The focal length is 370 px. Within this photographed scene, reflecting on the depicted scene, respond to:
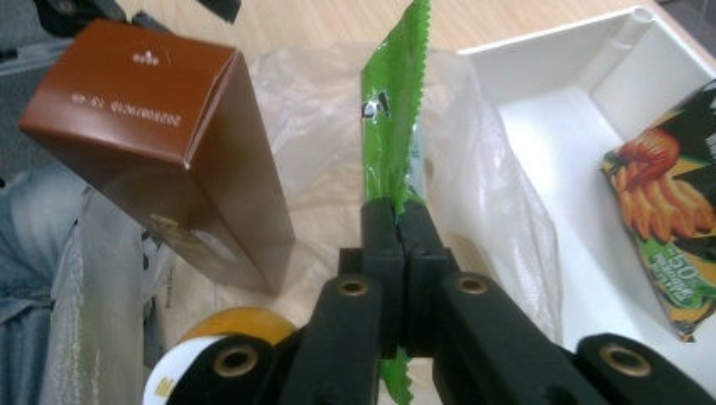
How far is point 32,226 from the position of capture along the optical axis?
13.49 inches

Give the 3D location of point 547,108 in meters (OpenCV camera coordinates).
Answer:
(0.186, -0.093, 0.355)

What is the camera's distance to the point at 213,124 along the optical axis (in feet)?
0.374

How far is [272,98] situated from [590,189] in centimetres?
28.0

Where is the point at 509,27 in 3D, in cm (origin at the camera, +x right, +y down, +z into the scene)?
(17.0, -19.7, 40.6)

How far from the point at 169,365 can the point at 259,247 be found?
0.311 ft

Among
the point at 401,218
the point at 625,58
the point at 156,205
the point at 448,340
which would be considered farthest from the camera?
the point at 625,58

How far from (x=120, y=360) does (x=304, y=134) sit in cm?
15.8

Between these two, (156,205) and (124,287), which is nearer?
(156,205)

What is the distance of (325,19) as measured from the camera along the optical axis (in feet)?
1.304

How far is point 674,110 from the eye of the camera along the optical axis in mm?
254

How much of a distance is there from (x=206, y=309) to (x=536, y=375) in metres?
0.257

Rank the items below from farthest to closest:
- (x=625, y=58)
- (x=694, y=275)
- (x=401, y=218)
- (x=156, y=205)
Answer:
1. (x=625, y=58)
2. (x=694, y=275)
3. (x=156, y=205)
4. (x=401, y=218)

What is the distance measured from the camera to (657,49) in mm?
302

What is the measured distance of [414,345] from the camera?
0.084 meters

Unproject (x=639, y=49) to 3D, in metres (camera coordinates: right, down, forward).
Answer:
(0.245, -0.134, 0.315)

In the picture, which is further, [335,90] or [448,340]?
[335,90]

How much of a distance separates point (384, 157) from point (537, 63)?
253mm

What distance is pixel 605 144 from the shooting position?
0.342m

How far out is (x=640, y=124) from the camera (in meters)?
0.327

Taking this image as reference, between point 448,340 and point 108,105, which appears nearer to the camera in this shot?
point 448,340

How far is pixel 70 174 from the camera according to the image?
0.378 metres

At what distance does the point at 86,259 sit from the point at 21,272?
0.231m
